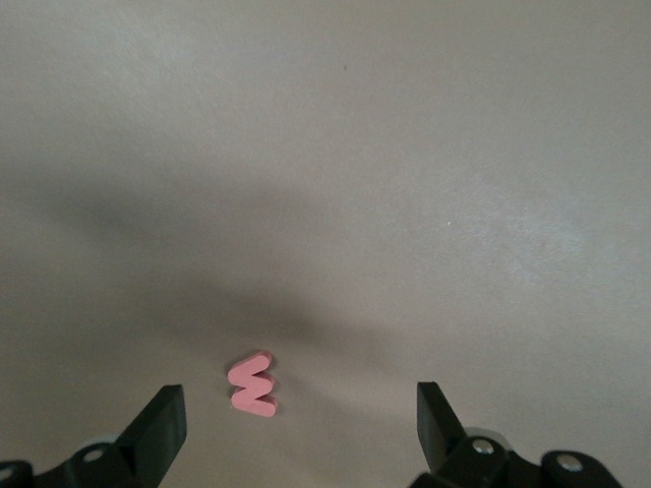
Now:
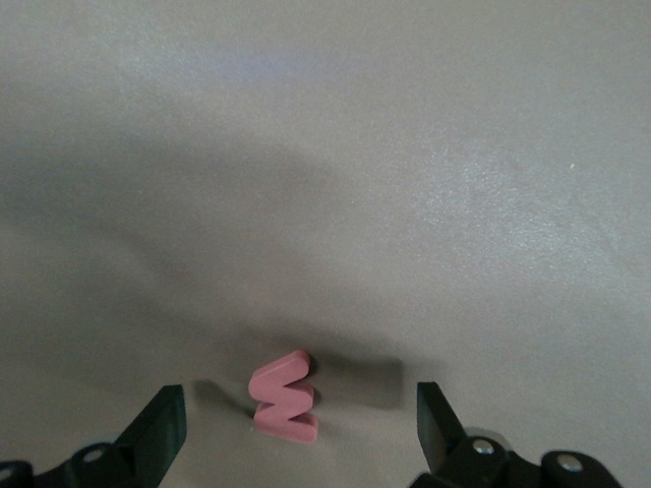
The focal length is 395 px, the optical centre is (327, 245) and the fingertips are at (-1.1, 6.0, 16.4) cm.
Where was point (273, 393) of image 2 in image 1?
[244, 380]
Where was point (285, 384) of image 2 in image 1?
[253, 374]
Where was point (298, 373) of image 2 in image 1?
[262, 366]
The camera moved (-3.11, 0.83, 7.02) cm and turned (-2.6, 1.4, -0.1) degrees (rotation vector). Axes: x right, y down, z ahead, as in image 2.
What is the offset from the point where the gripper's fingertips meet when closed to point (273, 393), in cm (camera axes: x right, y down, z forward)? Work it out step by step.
In image 1: (244, 380)
Lens distortion: small
Without the rotation = (244, 380) rotated by (2.6, -1.4, 0.1) degrees = (235, 361)
Shift in x = 235 − 273 = -38 px
Pixels from centre = 235 − 327 = -92 px
Depth = (focal length × move right − pixels from centre × move ahead) / shift = (395 × (-3.11) − (-92) × 7.02) / (-38) = (-1228.45 − (-645.84)) / (-38) = -582.61 / (-38) = 15.3 cm
Right of the camera = (x − centre x) × depth / focal length = (273 − 327) × 15.3 / 395 = -2.1 cm
Down from the camera = (y − centre y) × depth / focal length = (393 − 245) × 15.3 / 395 = 5.7 cm
Offset = (right, down, depth) − fingertips = (-2.1, 5.7, 15.3) − (-1.1, 6.0, 16.4) = (-1.0, -0.3, -1.1) cm
Between the fingers? yes
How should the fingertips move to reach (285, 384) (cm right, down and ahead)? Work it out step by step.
In image 1: (253, 374)
Lens distortion: small
Without the rotation = (253, 374) rotated by (2.6, -1.4, 0.1) degrees = (244, 355)
Shift in x = 244 − 285 = -41 px
Pixels from centre = 244 − 327 = -83 px
Depth = (focal length × move right − pixels from centre × move ahead) / shift = (395 × (-3.11) − (-83) × 7.02) / (-41) = (-1228.45 − (-582.66)) / (-41) = -645.79 / (-41) = 15.8 cm
Right of the camera = (x − centre x) × depth / focal length = (285 − 327) × 15.8 / 395 = -1.7 cm
Down from the camera = (y − centre y) × depth / focal length = (384 − 245) × 15.8 / 395 = 5.6 cm
Offset = (right, down, depth) − fingertips = (-1.7, 5.6, 15.8) − (-1.1, 6.0, 16.4) = (-0.6, -0.4, -0.6) cm
Between the fingers? yes
